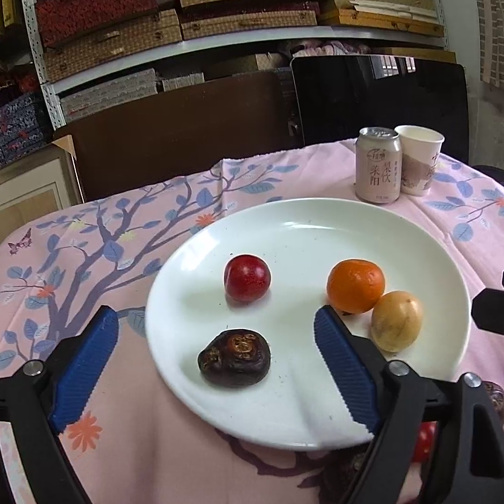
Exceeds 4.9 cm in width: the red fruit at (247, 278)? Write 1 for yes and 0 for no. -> 0
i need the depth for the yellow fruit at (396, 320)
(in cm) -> The yellow fruit at (396, 320) sits about 15.1 cm away.
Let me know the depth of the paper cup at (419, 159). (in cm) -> It's about 29.7 cm away.
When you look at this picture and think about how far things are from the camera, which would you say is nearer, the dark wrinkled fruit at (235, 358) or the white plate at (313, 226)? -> The nearer one is the dark wrinkled fruit.
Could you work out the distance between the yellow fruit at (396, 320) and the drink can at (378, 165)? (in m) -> I get 0.228 m.
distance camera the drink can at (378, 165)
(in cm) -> Depth: 30.8 cm.
